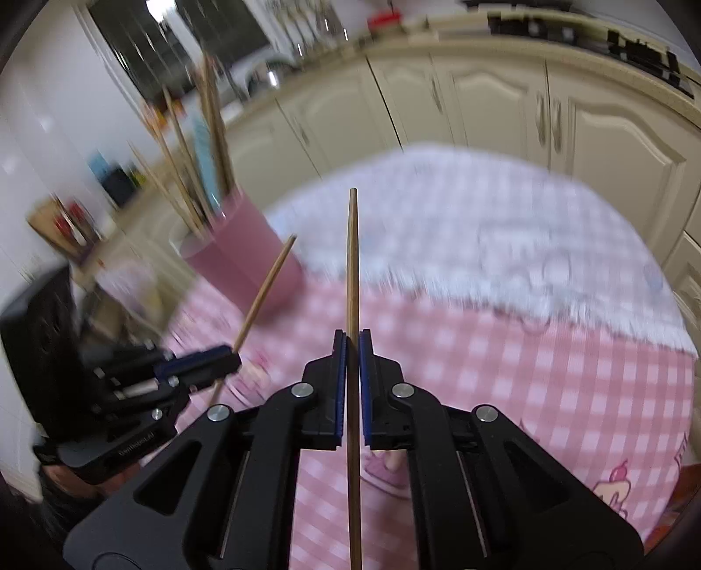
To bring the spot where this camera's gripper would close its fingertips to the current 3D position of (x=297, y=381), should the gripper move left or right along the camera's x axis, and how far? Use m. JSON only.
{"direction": "left", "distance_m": 0.046}

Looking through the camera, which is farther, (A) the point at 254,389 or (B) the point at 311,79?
(B) the point at 311,79

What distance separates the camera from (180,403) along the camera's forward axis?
0.363 ft

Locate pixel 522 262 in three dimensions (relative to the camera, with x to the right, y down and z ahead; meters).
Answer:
(0.131, -0.006, 0.180)

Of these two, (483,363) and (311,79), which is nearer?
(483,363)

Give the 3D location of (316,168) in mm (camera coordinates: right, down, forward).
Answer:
(-160, -453, 1139)

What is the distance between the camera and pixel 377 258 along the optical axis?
0.24m

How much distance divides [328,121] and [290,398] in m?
1.17

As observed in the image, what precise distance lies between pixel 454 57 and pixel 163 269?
1.42m

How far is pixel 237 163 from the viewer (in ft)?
3.17

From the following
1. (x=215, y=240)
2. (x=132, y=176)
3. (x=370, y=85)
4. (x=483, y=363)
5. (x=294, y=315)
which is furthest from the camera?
(x=132, y=176)

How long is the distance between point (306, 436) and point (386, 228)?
0.22 metres

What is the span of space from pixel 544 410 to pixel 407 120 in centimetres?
117.3

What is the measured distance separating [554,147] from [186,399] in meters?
0.79

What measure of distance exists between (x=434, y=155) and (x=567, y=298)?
23.3cm

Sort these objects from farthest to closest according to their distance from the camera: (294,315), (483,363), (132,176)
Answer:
1. (132,176)
2. (294,315)
3. (483,363)

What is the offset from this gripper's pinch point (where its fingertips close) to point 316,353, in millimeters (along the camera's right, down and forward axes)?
(-31, 31, 83)

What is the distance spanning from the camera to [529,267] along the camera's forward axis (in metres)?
0.17

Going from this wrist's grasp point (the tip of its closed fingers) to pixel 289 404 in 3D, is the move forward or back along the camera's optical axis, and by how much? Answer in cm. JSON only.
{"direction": "back", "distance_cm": 6.3}

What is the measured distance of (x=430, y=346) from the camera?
7.03 inches

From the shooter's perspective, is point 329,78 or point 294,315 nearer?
point 294,315

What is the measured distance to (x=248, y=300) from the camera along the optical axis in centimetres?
22.9

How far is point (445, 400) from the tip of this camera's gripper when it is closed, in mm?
78

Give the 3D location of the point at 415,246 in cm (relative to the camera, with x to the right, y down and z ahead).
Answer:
(5.5, -2.1, 23.6)

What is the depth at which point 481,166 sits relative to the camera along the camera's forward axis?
10.31 inches

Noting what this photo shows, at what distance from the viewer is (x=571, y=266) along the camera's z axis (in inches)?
6.21

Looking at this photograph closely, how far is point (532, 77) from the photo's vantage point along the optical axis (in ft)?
1.29
